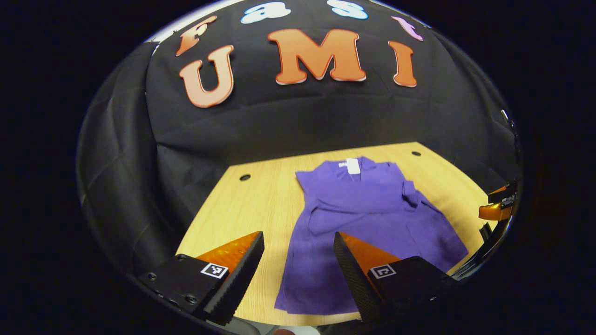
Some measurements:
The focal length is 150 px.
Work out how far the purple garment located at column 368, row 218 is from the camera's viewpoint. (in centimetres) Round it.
Somewhere near 35 centimetres.

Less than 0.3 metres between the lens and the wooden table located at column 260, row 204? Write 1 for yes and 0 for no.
0

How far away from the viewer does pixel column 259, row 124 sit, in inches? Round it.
Maybe 26 inches.

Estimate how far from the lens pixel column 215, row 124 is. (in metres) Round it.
0.63 metres.

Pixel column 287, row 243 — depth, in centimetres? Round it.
About 34 centimetres from the camera.

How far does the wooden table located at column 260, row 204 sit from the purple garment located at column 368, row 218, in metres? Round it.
approx 0.34 metres

